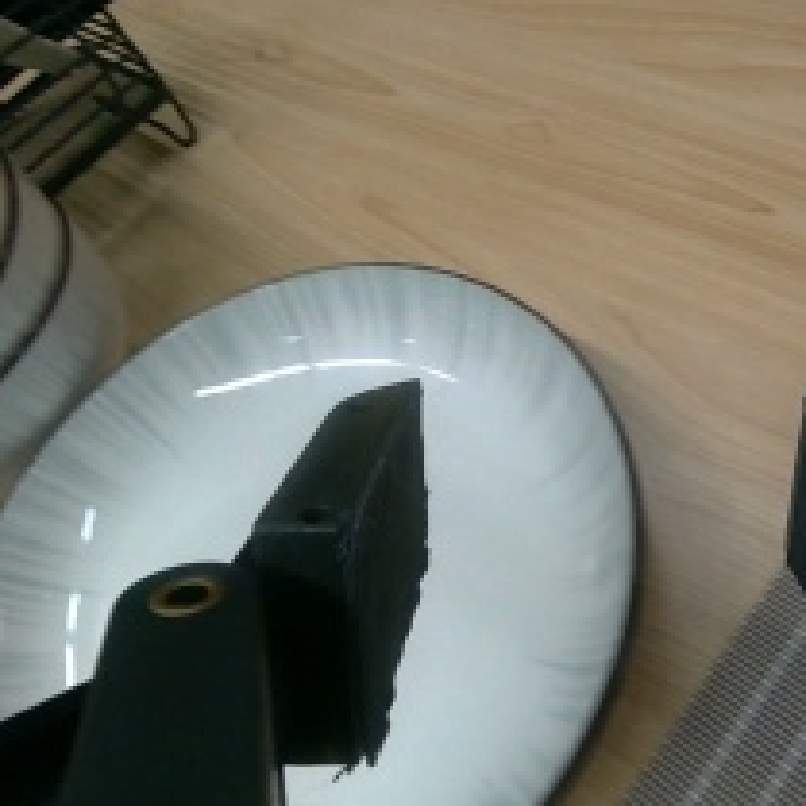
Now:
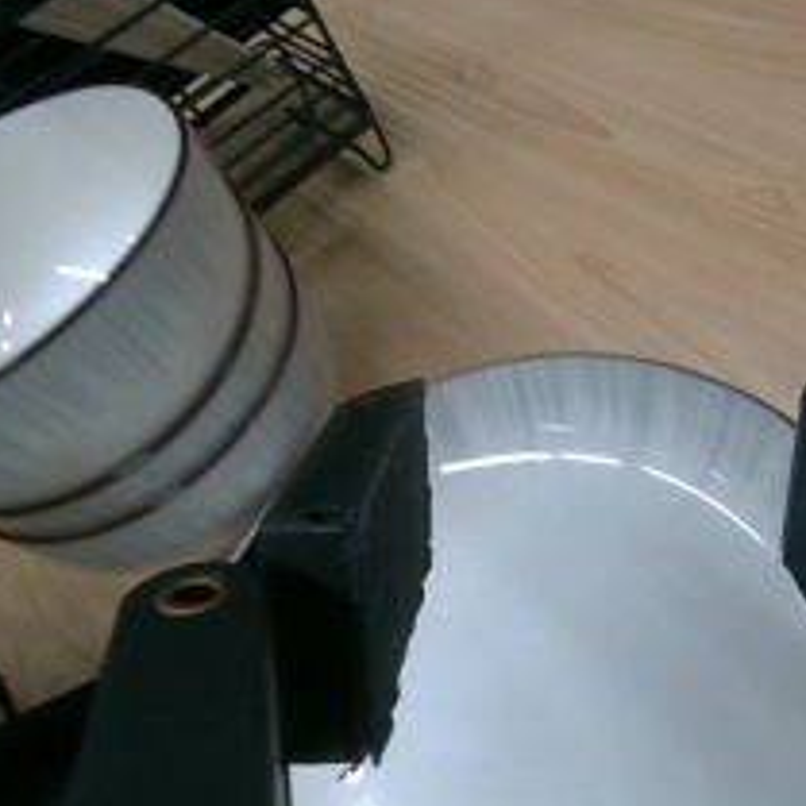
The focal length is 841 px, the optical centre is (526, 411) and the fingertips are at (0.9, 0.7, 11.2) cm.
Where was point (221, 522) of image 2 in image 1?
[9, 452]
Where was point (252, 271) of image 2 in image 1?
[10, 211]
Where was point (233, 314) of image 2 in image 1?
out of view
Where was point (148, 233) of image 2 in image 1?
out of view
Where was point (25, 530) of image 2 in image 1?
out of view
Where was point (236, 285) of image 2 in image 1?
out of view
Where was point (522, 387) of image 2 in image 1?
[290, 305]
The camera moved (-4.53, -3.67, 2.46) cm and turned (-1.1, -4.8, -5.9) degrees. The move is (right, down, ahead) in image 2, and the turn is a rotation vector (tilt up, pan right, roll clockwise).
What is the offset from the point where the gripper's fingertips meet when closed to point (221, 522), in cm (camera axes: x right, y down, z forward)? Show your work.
Same point in image 1: (9, 452)
Lens distortion: small
With the camera's turn undone = (9, 452) rotated by (1.1, 4.8, 5.9) degrees = (101, 387)
Parallax in y = 387 − 522 = -135 px
Pixels from centre = 387 − 411 = -24 px
Depth = (focal length × move down − pixels from centre × move ahead) / parallax = (841 × (-3.67) − (-24) × 2.46) / (-135) = (-3086.47 − (-59.04)) / (-135) = -3027.43 / (-135) = 22.4 cm
Right of the camera = (x − centre x) × depth / focal length = (221 − 526) × 22.4 / 841 = -8.1 cm
Down from the camera = (y − centre y) × depth / focal length = (522 − 411) × 22.4 / 841 = 3.0 cm
From the fingertips = (right, down, depth) − fingertips = (-8.1, 3.0, 22.4) − (0.9, 0.7, 11.2) = (-9.0, 2.3, 11.2) cm
Is that point where the fingertips would close? no
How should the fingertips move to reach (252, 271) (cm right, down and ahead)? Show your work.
Same point in image 1: (10, 211)
Lens distortion: small
With the camera's turn undone = (10, 211) rotated by (1.1, 4.8, 5.9) degrees = (123, 157)
Parallax in x = 123 − 252 = -129 px
Pixels from centre = 123 − 526 = -403 px
Depth = (focal length × move right − pixels from centre × move ahead) / parallax = (841 × (-4.53) − (-403) × 2.46) / (-129) = (-3809.73 − (-991.38)) / (-129) = -2818.35 / (-129) = 21.8 cm
Right of the camera = (x − centre x) × depth / focal length = (252 − 526) × 21.8 / 841 = -7.1 cm
Down from the camera = (y − centre y) × depth / focal length = (271 − 411) × 21.8 / 841 = -3.6 cm
From the fingertips = (right, down, depth) − fingertips = (-7.1, -3.6, 21.8) − (0.9, 0.7, 11.2) = (-8.0, -4.3, 10.6) cm
Is that point where the fingertips would close? no
